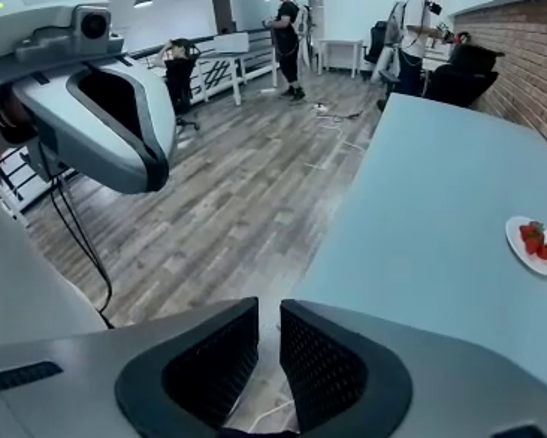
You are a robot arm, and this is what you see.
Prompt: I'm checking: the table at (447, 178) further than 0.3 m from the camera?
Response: Yep

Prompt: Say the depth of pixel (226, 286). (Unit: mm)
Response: It's roughly 1186 mm from the lens.

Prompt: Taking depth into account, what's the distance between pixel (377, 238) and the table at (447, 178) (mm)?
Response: ~284 mm

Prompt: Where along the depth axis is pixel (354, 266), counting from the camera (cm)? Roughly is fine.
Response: 35 cm or so.

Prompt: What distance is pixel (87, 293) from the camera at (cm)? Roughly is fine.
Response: Somewhere near 115 cm.

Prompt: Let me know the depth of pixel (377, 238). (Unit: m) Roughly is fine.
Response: 0.38 m.

